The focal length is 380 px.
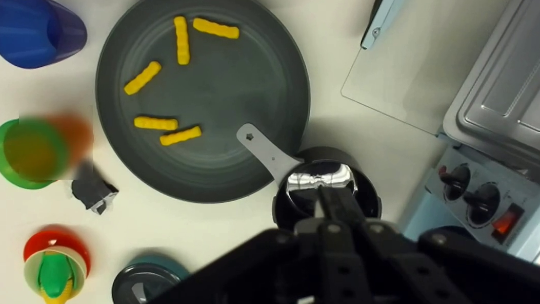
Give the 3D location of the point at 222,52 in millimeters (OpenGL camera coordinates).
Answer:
(-56, 118, -451)

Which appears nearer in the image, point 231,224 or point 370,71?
point 370,71

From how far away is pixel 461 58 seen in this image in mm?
446

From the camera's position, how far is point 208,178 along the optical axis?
0.489 metres

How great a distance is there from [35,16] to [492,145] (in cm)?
50.9

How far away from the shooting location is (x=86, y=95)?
0.481 meters

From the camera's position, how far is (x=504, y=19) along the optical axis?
1.109ft

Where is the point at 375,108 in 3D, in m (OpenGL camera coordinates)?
(0.129, 0.053, -0.466)

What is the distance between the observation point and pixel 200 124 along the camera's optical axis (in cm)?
47.5

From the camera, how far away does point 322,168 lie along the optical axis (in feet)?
1.450

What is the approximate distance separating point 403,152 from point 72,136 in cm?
40.2

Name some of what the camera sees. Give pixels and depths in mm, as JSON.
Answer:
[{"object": "grey plate", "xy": [224, 91], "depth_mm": 464}, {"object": "black pot", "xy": [324, 155], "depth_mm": 437}]

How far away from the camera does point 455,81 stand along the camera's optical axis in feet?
1.486

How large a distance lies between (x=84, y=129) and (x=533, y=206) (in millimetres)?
475

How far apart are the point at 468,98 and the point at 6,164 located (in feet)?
1.603

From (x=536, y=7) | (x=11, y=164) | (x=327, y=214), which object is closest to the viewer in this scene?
(x=327, y=214)

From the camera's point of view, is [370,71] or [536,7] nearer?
[536,7]

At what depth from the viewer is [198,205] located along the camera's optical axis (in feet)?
1.685
